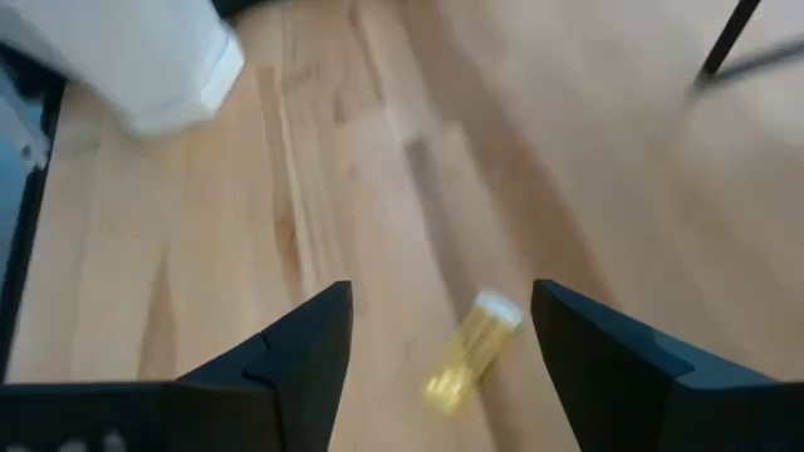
The yellow bottle is positioned to the gripper's right.
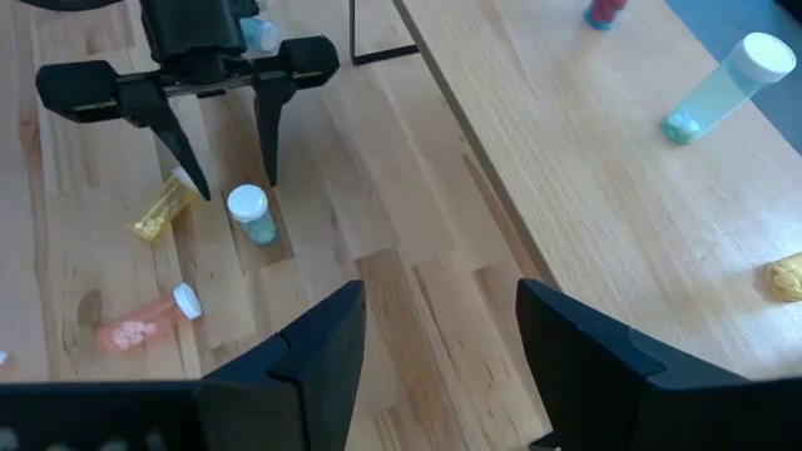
The yellow bottle near (164, 206) is positioned to the gripper's left.
